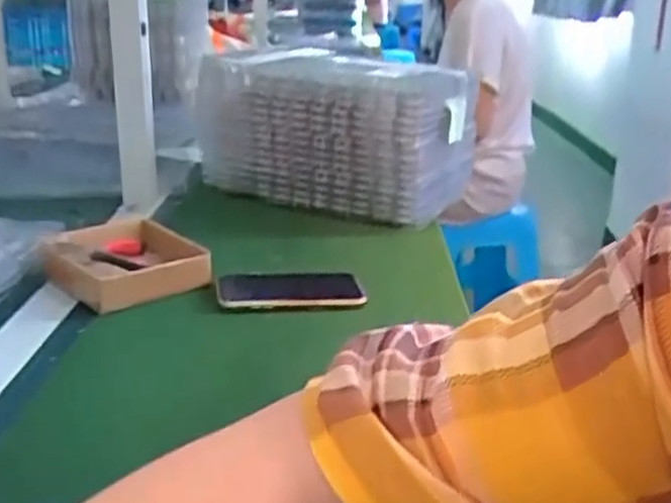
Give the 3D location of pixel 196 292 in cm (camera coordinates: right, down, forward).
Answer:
(-15.2, 4.5, 83.0)

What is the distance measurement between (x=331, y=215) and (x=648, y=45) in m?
2.00

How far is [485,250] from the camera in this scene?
8.035 ft

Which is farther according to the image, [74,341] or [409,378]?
[74,341]

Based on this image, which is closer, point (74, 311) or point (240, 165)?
point (74, 311)

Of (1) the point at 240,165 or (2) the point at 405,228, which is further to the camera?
(1) the point at 240,165

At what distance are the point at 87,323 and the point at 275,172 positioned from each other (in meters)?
0.51

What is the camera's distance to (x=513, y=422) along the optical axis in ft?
0.75

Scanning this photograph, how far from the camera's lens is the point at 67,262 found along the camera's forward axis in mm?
805

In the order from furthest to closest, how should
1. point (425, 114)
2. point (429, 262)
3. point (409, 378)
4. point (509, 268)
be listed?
point (509, 268), point (429, 262), point (425, 114), point (409, 378)

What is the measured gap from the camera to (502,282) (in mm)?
2583

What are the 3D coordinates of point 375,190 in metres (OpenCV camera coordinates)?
(0.057, -0.088, 1.088)

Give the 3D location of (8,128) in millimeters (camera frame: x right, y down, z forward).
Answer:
(-680, -255, 1573)

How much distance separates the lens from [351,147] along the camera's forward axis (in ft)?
3.56

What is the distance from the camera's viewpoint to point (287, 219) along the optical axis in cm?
113.3

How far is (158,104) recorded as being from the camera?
1869 mm

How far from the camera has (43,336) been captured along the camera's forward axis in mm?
703

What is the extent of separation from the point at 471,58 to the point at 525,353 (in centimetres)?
160.7

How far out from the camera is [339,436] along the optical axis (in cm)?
24.9

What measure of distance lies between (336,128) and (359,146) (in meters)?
0.04

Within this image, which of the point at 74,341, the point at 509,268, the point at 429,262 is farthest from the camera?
the point at 509,268

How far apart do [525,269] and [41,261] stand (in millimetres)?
1956
